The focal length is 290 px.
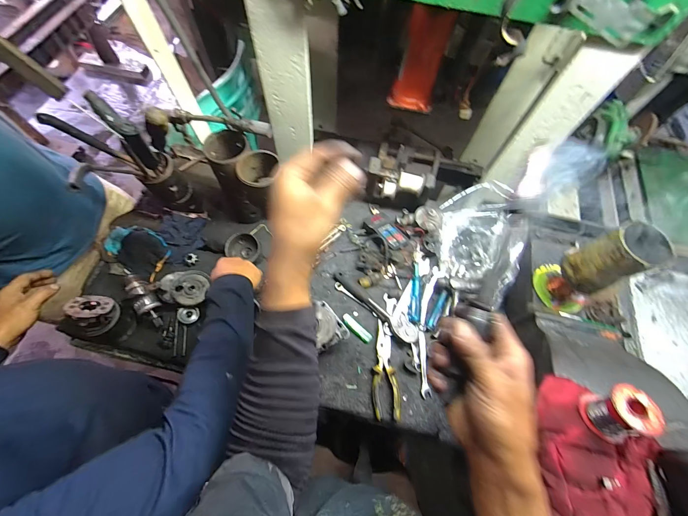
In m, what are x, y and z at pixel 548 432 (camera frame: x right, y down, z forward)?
(0.260, 0.220, 0.366)

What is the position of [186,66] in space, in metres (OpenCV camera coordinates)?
(-1.170, -1.427, 2.148)

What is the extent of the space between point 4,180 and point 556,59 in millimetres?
1343

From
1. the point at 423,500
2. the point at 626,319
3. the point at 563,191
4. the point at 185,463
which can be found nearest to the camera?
the point at 185,463

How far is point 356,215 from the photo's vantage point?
774 millimetres

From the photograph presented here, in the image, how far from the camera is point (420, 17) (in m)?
0.668

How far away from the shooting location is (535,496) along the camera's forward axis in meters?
0.247

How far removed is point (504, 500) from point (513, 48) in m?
0.719

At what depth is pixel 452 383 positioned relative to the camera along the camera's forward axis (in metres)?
0.282

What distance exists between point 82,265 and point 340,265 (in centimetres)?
76.5

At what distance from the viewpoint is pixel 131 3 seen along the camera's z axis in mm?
469

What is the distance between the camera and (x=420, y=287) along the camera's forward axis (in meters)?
0.696

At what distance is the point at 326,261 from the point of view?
0.734 metres

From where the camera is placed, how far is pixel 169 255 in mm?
701

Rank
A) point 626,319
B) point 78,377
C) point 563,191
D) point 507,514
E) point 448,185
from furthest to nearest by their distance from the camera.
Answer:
point 448,185 → point 563,191 → point 626,319 → point 78,377 → point 507,514

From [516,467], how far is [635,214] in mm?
1245

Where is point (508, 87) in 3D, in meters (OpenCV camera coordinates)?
(0.527, -0.546, 0.927)

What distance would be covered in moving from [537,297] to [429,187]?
1.064 feet

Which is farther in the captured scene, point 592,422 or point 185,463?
point 592,422

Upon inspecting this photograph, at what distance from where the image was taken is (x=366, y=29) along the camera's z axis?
1.917 metres

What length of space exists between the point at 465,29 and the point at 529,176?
0.620 meters

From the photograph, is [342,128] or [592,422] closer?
[592,422]

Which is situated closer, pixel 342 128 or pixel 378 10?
pixel 378 10
